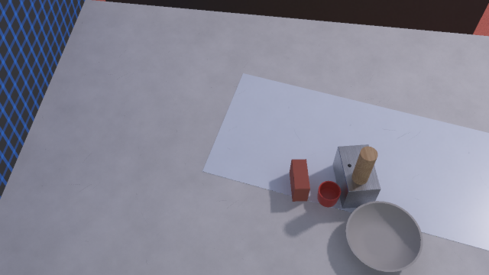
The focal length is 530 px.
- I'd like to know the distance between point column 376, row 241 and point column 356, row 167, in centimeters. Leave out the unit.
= 12
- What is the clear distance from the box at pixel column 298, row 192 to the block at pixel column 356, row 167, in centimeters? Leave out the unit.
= 5
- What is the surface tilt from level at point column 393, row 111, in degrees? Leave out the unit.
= 2
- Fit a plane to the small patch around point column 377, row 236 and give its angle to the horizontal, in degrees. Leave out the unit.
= 0
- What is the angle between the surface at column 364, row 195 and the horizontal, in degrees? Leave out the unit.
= 90
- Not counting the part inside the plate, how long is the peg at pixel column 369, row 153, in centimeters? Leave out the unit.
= 7
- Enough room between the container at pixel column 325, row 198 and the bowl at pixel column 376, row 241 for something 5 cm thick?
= No
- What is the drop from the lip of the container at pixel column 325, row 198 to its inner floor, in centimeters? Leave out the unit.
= 2
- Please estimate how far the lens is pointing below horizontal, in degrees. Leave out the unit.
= 55
